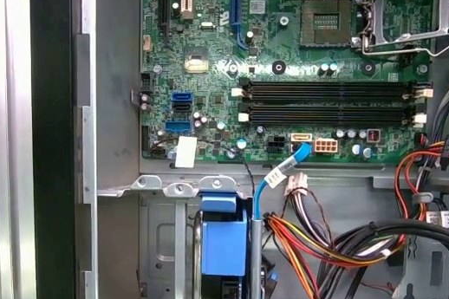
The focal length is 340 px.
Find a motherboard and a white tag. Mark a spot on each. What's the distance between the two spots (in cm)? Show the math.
Motherboard: at (256, 68), depth ~ 29.3 cm
White tag: at (186, 142), depth ~ 24.4 cm
Gap in the image plane ~ 9.0 cm
Depth gap = 29.3 - 24.4 = 4.9 cm
Straight-line distance = sqrt(gap in the image plane**2 + depth gap**2) = sqrt(9.0**2 + 4.9**2) = 10.2 cm
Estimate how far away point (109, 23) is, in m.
0.24
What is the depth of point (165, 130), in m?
0.30
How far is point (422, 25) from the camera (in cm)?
27.9
